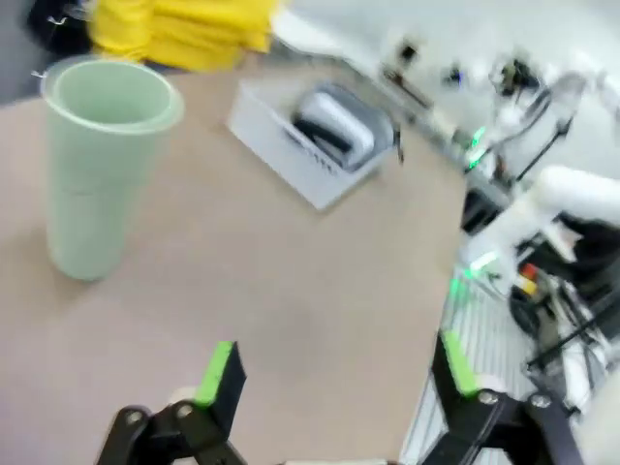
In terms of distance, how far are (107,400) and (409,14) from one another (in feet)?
12.62

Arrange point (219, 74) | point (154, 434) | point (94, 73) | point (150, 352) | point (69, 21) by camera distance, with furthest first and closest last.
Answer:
point (69, 21) → point (219, 74) → point (150, 352) → point (94, 73) → point (154, 434)

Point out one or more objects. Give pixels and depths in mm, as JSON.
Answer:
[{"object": "basket", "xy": [277, 156], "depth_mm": 486}]

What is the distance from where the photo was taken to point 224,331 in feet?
0.98

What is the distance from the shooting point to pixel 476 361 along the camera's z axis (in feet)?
2.27

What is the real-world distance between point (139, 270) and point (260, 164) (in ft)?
0.85

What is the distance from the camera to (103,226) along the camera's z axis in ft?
0.69

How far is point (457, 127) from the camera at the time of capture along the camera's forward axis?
233.5 cm

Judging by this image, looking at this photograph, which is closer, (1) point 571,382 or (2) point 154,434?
(2) point 154,434

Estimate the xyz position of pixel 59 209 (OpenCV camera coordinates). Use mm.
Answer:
(-170, -26, 186)

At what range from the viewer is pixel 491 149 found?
6.097 feet

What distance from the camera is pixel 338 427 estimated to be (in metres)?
0.29

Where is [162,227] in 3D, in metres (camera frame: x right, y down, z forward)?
(-0.158, -0.023, 0.333)

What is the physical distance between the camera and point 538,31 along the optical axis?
7.919ft

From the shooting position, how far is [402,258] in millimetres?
532

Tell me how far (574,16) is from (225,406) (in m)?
3.94

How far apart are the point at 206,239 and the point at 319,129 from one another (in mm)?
314

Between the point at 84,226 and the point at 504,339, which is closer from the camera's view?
the point at 84,226
